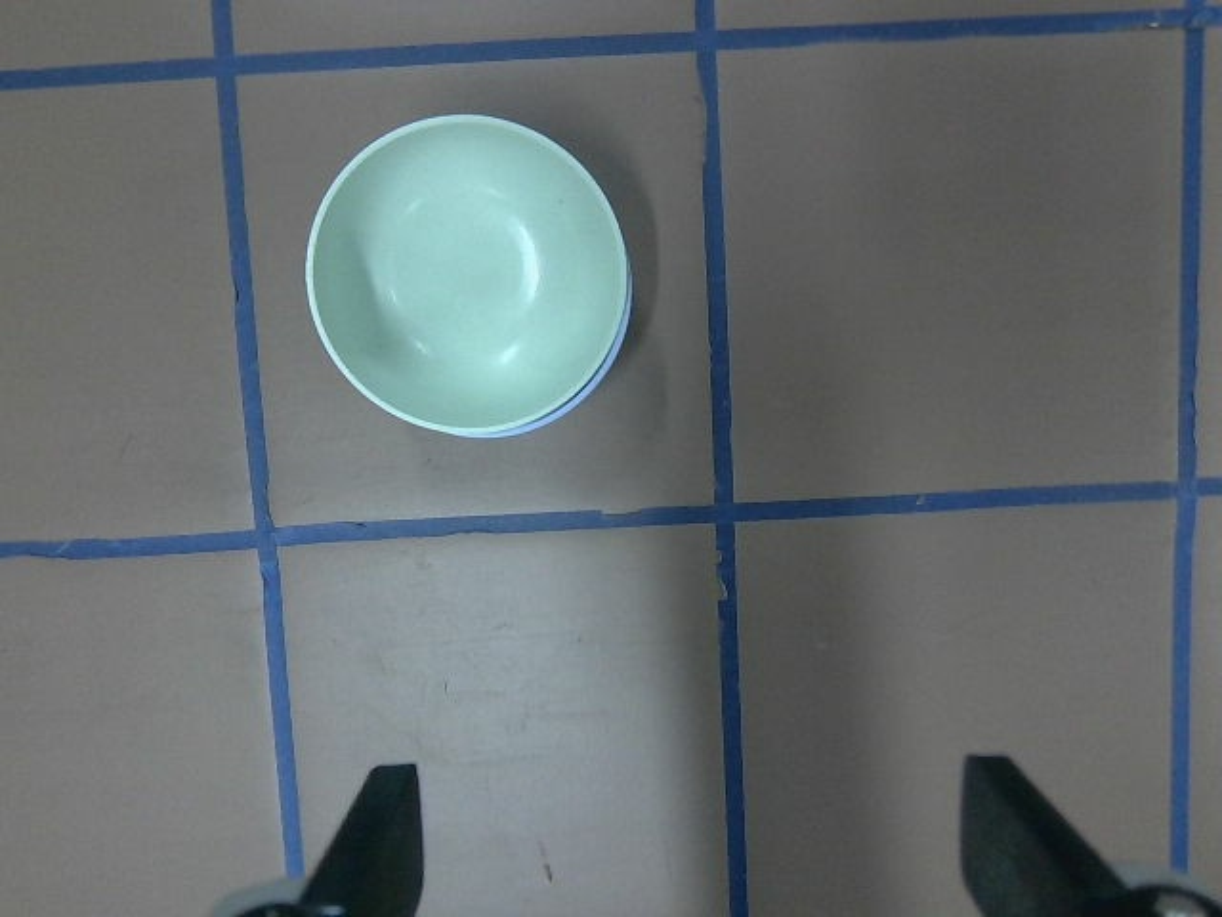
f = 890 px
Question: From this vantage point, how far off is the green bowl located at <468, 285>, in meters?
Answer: Roughly 0.442 m.

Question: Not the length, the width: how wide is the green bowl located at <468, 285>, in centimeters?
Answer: That'd be about 14.3 cm.

